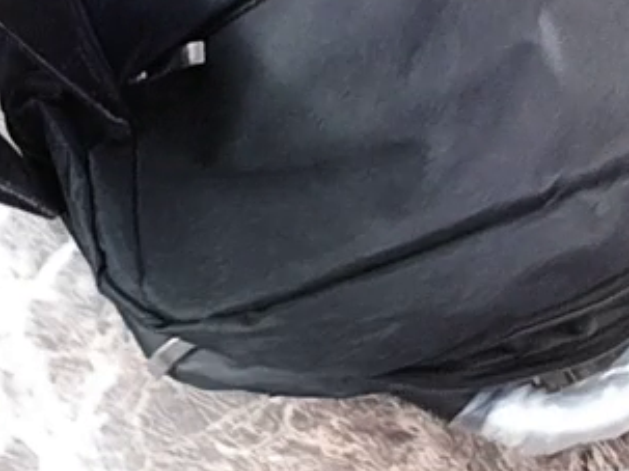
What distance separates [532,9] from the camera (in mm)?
199

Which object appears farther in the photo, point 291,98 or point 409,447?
point 409,447

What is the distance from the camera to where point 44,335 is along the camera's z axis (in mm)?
263

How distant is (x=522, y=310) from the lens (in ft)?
0.62

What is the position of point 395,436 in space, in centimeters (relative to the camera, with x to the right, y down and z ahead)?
(2.9, 7.0, 24.0)

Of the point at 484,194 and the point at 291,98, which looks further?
the point at 291,98

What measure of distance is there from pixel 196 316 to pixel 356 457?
0.280 feet

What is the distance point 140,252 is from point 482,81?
0.371 feet

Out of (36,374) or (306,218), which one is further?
(36,374)

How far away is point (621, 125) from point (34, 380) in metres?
0.23

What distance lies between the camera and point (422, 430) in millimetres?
240

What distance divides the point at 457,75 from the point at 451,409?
0.11 metres

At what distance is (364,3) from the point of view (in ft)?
0.69

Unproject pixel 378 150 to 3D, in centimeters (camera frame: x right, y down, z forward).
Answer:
(1.9, -2.5, 20.6)

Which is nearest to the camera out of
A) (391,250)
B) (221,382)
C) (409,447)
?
(391,250)

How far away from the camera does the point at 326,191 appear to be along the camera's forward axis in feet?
0.68

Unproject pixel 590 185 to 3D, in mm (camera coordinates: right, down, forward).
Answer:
(76, -13, 186)

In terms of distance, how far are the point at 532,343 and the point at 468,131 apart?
6.5 cm

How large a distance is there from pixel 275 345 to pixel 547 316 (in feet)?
0.25

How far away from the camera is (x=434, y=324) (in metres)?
0.19

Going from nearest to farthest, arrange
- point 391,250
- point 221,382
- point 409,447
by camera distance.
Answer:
point 391,250 < point 221,382 < point 409,447

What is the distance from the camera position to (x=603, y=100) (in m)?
0.19

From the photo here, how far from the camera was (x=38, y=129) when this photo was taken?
0.21 m
